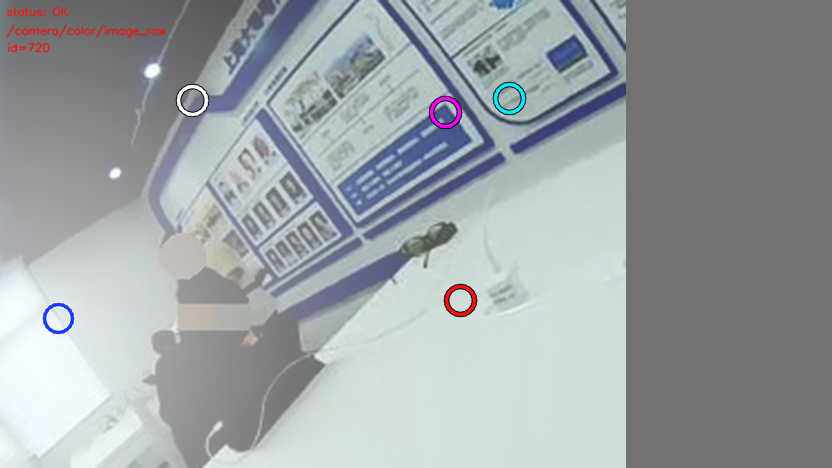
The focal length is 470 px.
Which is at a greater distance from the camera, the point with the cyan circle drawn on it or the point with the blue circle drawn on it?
The point with the blue circle drawn on it
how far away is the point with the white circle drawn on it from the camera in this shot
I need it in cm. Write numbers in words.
Three hundred sixty-six centimetres
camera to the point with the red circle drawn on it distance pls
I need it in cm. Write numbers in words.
Sixty-six centimetres
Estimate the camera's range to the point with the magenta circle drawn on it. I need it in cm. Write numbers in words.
Two hundred thirty-four centimetres
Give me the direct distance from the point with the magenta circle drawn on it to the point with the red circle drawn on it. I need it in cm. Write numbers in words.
One hundred ninety centimetres
